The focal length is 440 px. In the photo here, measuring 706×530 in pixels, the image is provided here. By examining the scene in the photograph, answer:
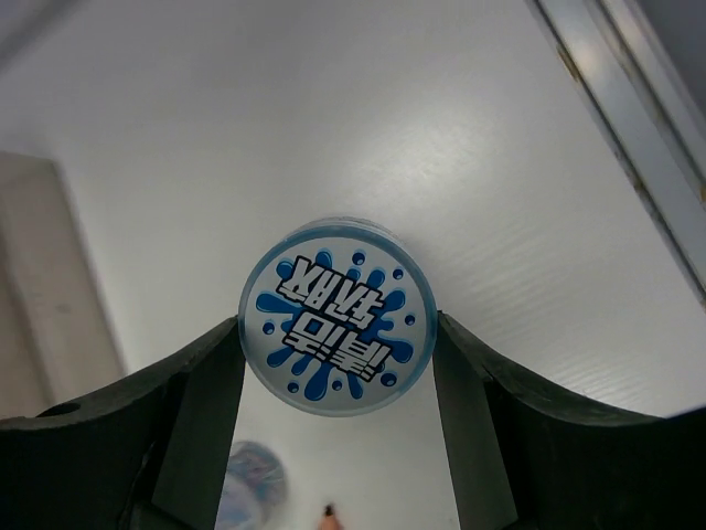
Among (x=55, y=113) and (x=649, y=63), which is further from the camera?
(x=55, y=113)

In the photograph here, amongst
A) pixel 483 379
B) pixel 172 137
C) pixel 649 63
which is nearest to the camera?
pixel 483 379

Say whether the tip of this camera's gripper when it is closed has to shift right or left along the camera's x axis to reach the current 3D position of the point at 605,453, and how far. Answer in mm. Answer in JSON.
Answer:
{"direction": "right", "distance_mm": 33}

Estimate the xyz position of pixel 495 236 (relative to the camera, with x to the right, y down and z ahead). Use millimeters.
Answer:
(85, -19, 263)

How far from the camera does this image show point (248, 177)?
0.954 feet

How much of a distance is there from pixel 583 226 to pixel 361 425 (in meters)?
0.187

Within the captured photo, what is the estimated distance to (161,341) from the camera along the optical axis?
31.7 cm

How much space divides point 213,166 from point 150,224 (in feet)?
0.211

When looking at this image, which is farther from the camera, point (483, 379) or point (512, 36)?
point (512, 36)

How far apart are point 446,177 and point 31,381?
0.295 m

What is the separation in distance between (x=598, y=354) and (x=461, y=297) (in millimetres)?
87

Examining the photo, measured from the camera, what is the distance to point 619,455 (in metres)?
0.047

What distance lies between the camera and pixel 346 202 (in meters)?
0.279

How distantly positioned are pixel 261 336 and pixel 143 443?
0.209 feet

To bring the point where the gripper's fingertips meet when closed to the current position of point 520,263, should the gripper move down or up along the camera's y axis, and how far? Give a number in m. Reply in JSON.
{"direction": "up", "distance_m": 0.022}

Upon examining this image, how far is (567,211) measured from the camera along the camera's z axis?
25.3 cm

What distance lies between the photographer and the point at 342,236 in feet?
0.430

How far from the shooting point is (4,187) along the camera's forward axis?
29.2 centimetres

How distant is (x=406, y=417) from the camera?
11.22 inches

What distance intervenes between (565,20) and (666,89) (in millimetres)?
69

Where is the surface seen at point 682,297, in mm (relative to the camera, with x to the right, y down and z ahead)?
(187, 17, 246)

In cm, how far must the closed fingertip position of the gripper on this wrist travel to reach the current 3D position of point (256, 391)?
18.2

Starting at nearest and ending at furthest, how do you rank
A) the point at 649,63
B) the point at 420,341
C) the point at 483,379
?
1. the point at 483,379
2. the point at 420,341
3. the point at 649,63

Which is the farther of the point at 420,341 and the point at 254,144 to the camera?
the point at 254,144

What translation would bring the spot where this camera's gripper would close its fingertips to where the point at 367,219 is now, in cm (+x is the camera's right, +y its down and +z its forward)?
(1.3, -5.0, 12.8)

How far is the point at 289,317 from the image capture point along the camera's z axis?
0.136 m

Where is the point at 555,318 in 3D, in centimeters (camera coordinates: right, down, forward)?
(12.0, 3.0, 26.0)
